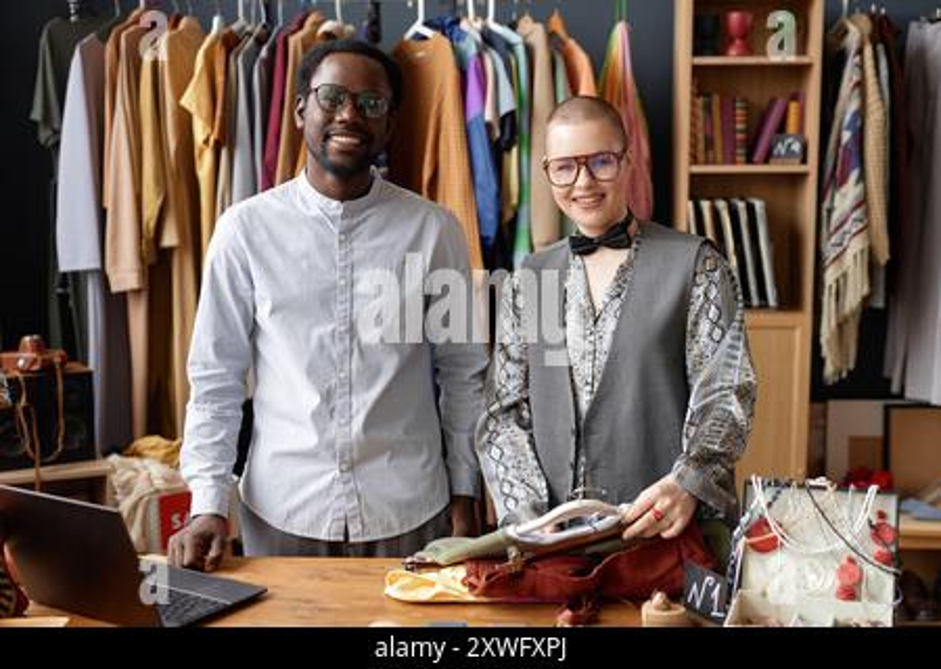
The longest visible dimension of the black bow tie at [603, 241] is 0.11 m.
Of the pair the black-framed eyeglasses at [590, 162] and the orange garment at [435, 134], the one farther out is the orange garment.
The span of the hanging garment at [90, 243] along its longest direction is 1.17 m.
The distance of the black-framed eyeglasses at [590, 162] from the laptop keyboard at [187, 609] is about 1.03 m.
